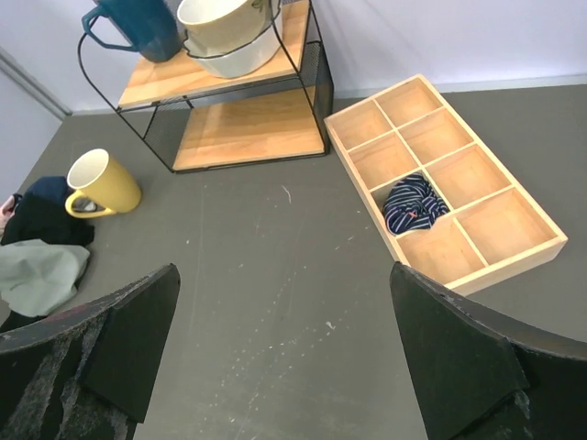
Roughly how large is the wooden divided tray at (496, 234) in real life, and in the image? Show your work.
Real size ~ 31.4 cm
Edge pixels: (355, 105), (507, 277)
Size in the image = sqrt((507 - 355)**2 + (277 - 105)**2) = 230 px
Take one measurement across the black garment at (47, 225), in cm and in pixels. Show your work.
Real size ~ 7.2 cm
Edge pixels: (47, 200), (47, 242)
Size in the image = 242 - 200 = 42 px
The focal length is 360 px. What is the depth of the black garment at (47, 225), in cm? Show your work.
Depth = focal length * real size / size in the image = 360 * 7.2 / 42 = 61.7 cm
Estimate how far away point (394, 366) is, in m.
0.404
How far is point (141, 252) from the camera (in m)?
0.605
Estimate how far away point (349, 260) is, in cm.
48.1
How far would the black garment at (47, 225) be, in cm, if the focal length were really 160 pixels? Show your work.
Depth = focal length * real size / size in the image = 160 * 7.2 / 42 = 27.4 cm
